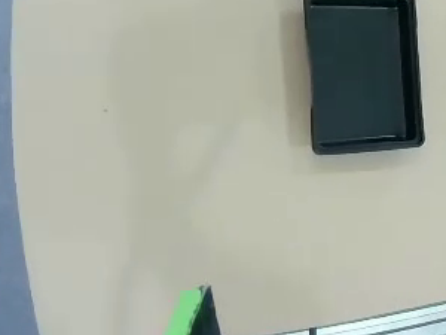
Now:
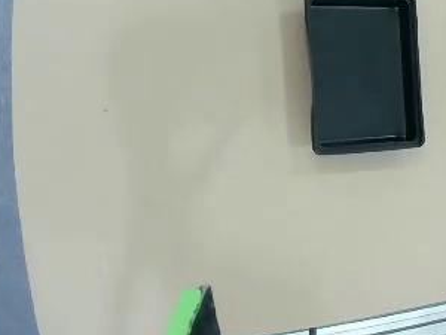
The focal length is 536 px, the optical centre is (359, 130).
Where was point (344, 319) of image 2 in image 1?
[344, 319]
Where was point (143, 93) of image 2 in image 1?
[142, 93]
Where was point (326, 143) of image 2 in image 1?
[325, 143]
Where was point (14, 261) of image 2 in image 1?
[14, 261]
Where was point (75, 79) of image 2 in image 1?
[74, 80]
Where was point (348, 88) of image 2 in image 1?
[348, 88]
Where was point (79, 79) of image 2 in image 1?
[78, 80]
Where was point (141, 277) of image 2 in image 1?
[141, 278]
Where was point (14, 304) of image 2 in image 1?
[14, 304]
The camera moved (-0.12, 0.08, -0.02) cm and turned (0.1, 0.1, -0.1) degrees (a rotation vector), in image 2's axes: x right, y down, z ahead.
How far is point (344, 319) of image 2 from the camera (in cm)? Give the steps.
In image 1: (344, 319)
Lens distortion: too large to triangulate
Depth by eye: about 63.6 cm
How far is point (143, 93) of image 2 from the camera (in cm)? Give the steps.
In image 1: (142, 93)
Lens distortion: too large to triangulate
Depth by eye: about 55.9 cm
